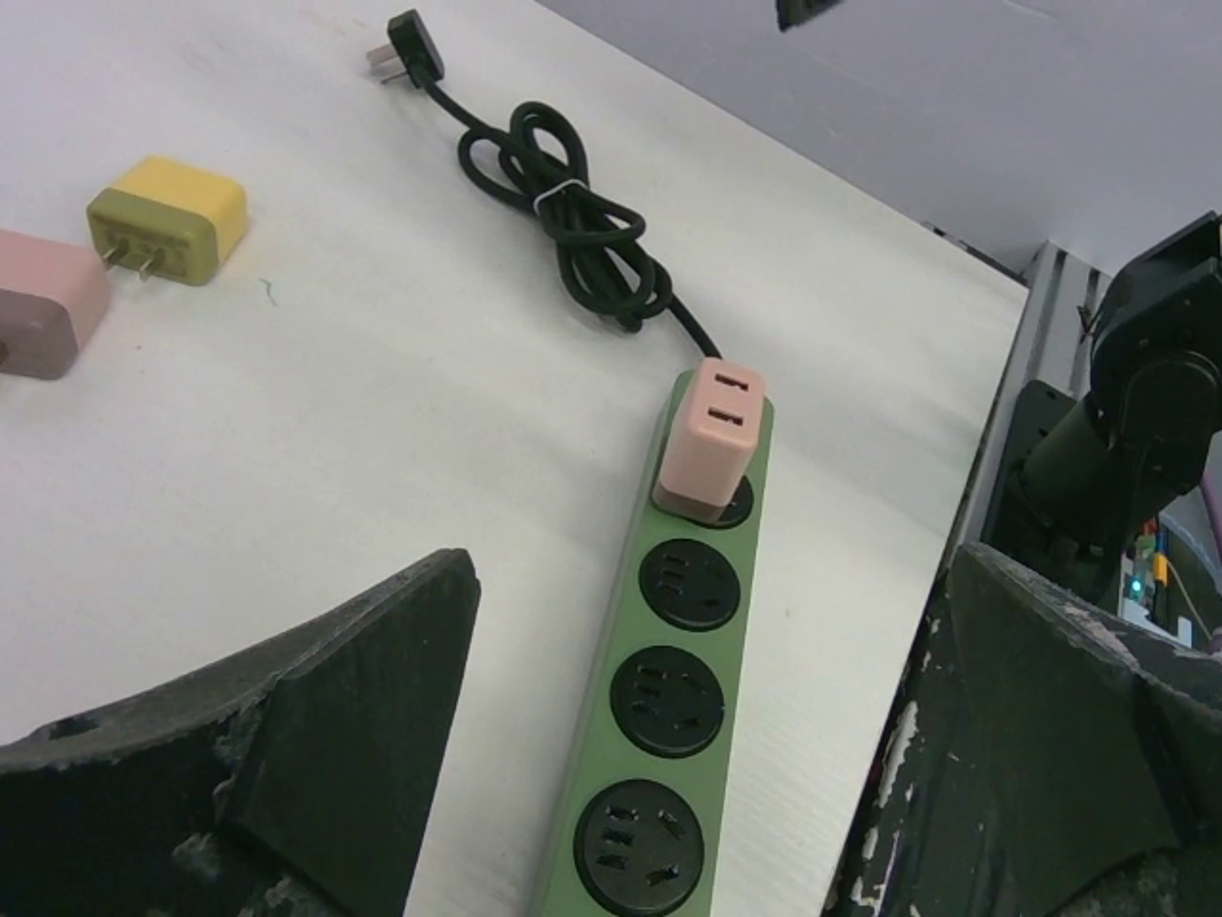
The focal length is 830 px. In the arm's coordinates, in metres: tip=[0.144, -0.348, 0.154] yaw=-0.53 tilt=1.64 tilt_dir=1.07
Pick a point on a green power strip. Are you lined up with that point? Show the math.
Green power strip: at (629, 860)
Where the gripper would land, going straight down: (582, 804)
Gap right in the picture ≈ 0.014 m
Gap up in the picture ≈ -0.014 m
Picture right, in the arm's axes = (cos(yaw), sin(yaw)) = (cos(-0.53), sin(-0.53)) = (0.863, -0.506)
Picture up, in the arm's axes = (-sin(yaw), cos(yaw)) = (0.506, 0.863)
Move = gap right * picture right + gap up * picture up = 0.014 * (0.863, -0.506) + (-0.014) * (0.506, 0.863) = (0.005, -0.019) m
New position = tip + move = (0.144, -0.348) + (0.005, -0.019) = (0.149, -0.367) m
Distance to move = sqrt(0.005^2 + (-0.019)^2) = 0.01965 m
Lined up (within 0.02 m)? 0.01965 < 0.02, so yes
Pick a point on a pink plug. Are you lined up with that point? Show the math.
Pink plug: at (713, 440)
Where the gripper would land, going straight down: (582, 804)
Gap right in the picture ≈ 0.022 m
Gap up in the picture ≈ 0.105 m
Picture right, in the arm's axes = (cos(yaw), sin(yaw)) = (cos(-0.53), sin(-0.53)) = (0.863, -0.506)
Picture up, in the arm's axes = (-sin(yaw), cos(yaw)) = (0.506, 0.863)
Move = gap right * picture right + gap up * picture up = 0.022 * (0.863, -0.506) + 0.105 * (0.506, 0.863) = (0.072, 0.079) m
New position = tip + move = (0.144, -0.348) + (0.072, 0.079) = (0.216, -0.269) m
Distance to move = sqrt(0.072^2 + 0.079^2) = 0.107 m
Lined up (within 0.02 m)? 0.107 >= 0.02, so no
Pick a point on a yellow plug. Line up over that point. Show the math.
Yellow plug: at (167, 218)
Where the gripper would land, going straight down: (582, 804)
Gap right in the picture ≈ -0.188 m
Gap up in the picture ≈ 0.198 m
Picture right, in the arm's axes = (cos(yaw), sin(yaw)) = (cos(-0.53), sin(-0.53)) = (0.863, -0.506)
Picture up, in the arm's axes = (-sin(yaw), cos(yaw)) = (0.506, 0.863)
Move = gap right * picture right + gap up * picture up = -0.188 * (0.863, -0.506) + 0.198 * (0.506, 0.863) = (-0.062, 0.266) m
New position = tip + move = (0.144, -0.348) + (-0.062, 0.266) = (0.082, -0.082) m
Distance to move = sqrt((-0.062)^2 + 0.266^2) = 0.273 m
Lined up before the move (within 0.02 m)? 0.273 >= 0.02, so no
